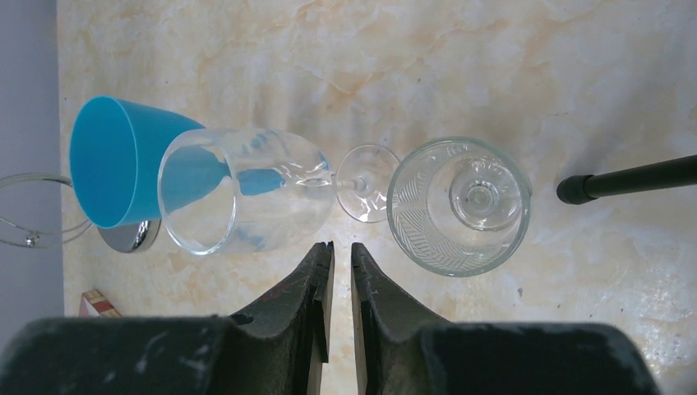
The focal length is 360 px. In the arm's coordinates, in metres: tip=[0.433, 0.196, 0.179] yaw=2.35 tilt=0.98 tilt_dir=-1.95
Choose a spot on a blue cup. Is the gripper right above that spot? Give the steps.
Blue cup: pixel (119, 169)
Spot straight below the gripper: (442, 224)
Error right in the image ≈ -0.201 m
Error up in the image ≈ 0.043 m
Image right, in the arm's axes = (cos(yaw), sin(yaw)) = (cos(2.35), sin(2.35)) = (-0.703, 0.711)
Image up, in the arm's axes = (-sin(yaw), cos(yaw)) = (-0.711, -0.703)
Move = error right * image right + error up * image up = -0.201 * (-0.703, 0.711) + 0.043 * (-0.711, -0.703) = (0.111, -0.173) m
New position = tip + move = (0.433, 0.196) + (0.111, -0.173) = (0.544, 0.023) m
Distance to move = sqrt(0.111^2 + (-0.173)^2) = 0.206 m
Lined up (within 0.02 m)? 0.206 >= 0.02, so no
